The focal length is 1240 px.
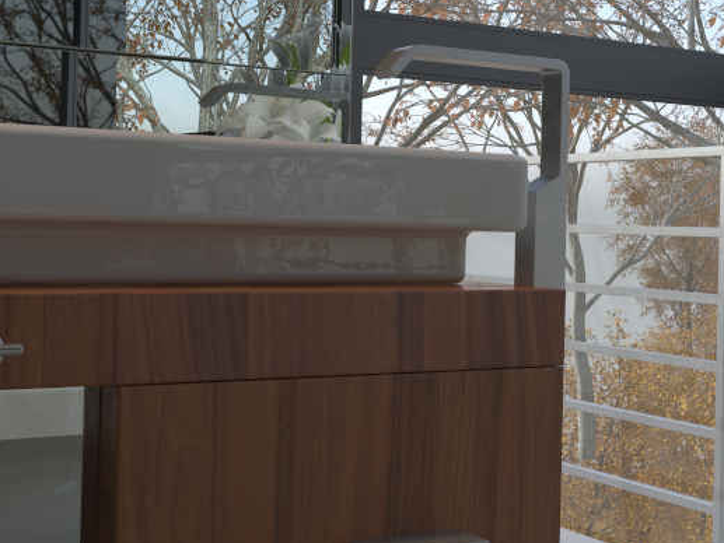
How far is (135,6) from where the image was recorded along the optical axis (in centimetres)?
156

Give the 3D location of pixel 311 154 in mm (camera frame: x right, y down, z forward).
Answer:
(-51, -119, 1259)

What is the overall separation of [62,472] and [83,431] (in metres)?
0.04

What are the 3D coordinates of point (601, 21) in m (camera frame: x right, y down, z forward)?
(2.66, -2.78, 13.76)

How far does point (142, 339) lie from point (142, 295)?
0.13ft

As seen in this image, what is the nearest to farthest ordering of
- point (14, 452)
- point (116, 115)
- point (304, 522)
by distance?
point (14, 452), point (304, 522), point (116, 115)

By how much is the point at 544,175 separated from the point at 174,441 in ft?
2.26

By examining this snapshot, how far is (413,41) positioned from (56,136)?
81cm

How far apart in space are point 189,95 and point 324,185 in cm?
42

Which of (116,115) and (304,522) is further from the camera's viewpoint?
(116,115)

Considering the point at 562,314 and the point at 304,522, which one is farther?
the point at 562,314

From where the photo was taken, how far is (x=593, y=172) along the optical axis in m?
4.50

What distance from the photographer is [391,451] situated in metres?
1.25

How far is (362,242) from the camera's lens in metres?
1.35

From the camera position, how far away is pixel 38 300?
1.06 metres

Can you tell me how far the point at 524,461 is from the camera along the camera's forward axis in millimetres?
1341

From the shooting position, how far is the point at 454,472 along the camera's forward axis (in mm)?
1294

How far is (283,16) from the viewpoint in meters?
1.69

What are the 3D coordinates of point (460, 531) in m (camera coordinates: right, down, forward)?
(0.10, 0.27, 1.29)

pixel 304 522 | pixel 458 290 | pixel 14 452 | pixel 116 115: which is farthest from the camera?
pixel 116 115

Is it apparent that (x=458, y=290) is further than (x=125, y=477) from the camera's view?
Yes

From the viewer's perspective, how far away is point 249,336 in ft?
3.82

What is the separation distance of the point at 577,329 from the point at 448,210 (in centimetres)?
3094
